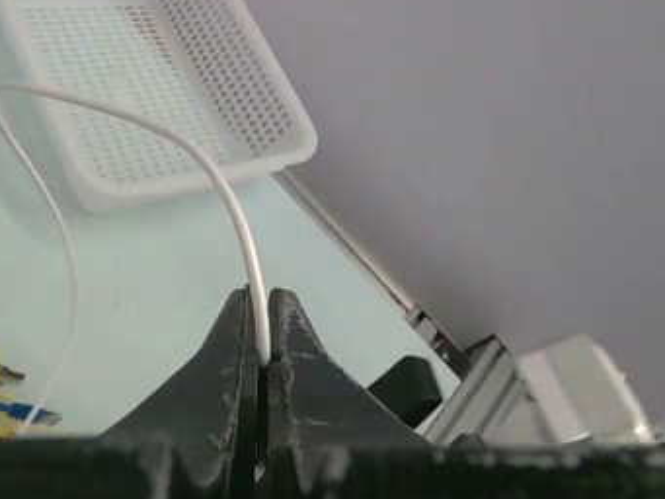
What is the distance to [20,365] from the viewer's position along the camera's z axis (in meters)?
0.620

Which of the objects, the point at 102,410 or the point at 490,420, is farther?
the point at 490,420

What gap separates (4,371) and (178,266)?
200mm

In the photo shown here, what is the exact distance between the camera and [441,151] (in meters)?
0.826

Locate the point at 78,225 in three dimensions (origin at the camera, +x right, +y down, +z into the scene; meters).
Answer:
(-0.242, -0.023, 0.711)

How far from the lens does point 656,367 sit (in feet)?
2.705

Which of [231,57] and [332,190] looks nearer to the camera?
[231,57]

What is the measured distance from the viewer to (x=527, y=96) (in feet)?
2.430

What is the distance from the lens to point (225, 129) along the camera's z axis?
84.5 cm

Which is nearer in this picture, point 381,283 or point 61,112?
point 61,112

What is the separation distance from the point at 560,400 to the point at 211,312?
54.4cm

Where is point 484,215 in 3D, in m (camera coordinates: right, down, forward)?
(0.163, -0.038, 0.839)

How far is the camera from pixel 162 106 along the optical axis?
83.2 centimetres

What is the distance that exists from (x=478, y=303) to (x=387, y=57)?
1.005 ft

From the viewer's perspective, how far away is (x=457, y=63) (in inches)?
30.02

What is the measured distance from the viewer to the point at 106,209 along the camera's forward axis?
709mm

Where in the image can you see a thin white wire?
(229, 190)
